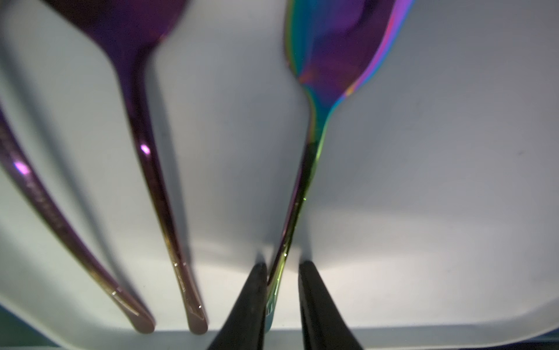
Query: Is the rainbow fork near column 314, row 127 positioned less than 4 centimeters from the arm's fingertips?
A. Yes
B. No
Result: B. No
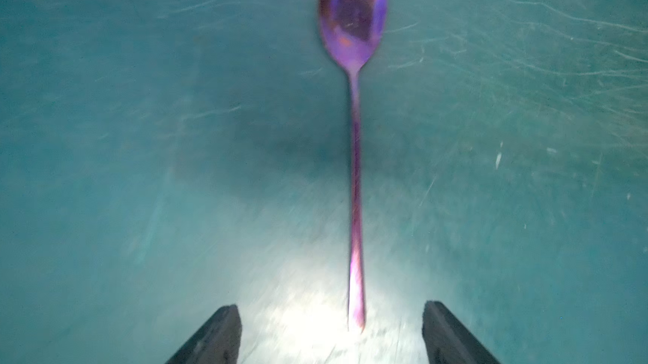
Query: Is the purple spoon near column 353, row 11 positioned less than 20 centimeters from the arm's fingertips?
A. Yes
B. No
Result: A. Yes
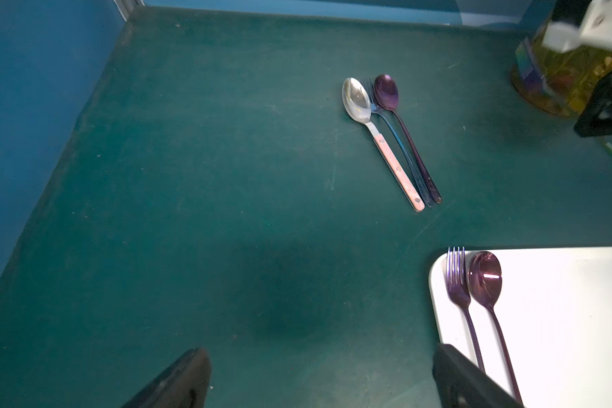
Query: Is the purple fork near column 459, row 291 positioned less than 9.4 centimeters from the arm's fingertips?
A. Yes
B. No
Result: B. No
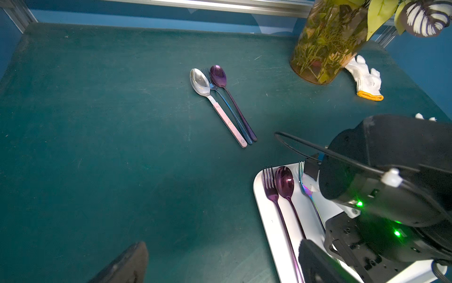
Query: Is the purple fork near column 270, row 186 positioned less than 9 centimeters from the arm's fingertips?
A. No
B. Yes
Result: A. No
